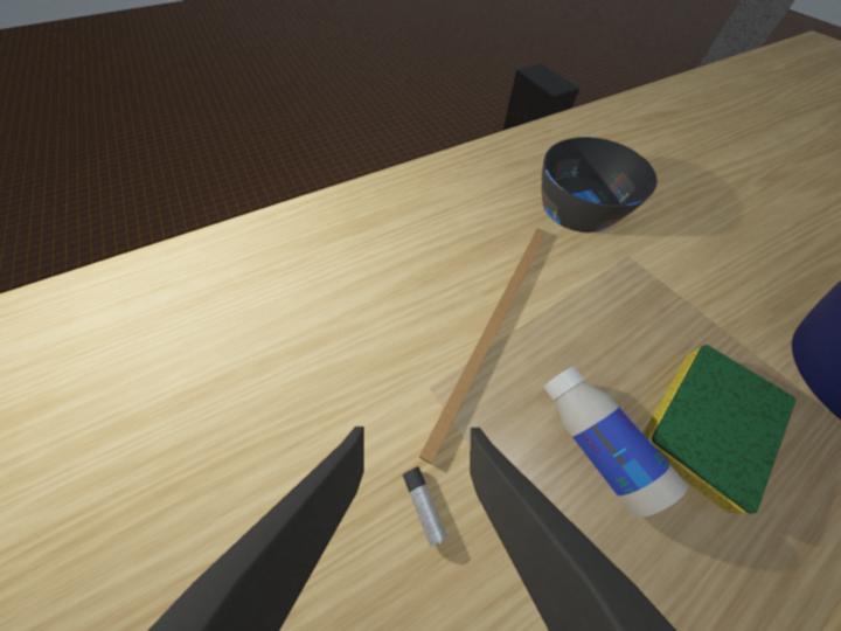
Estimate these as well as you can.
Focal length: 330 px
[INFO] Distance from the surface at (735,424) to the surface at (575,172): 32 cm
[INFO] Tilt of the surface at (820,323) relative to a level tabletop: 74 degrees
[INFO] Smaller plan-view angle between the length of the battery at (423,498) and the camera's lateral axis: 65 degrees
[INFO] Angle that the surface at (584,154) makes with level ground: 75 degrees
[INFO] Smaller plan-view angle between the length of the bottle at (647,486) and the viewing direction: 30 degrees
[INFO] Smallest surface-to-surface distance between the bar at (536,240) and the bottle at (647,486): 6 cm
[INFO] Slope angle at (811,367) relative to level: 70 degrees
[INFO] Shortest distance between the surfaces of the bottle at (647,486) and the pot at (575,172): 18 cm
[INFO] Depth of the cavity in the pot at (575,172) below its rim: 5 cm
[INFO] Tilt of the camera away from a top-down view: 31 degrees
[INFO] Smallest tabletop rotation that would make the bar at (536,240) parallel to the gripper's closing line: 61 degrees
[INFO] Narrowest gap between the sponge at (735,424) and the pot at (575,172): 15 cm
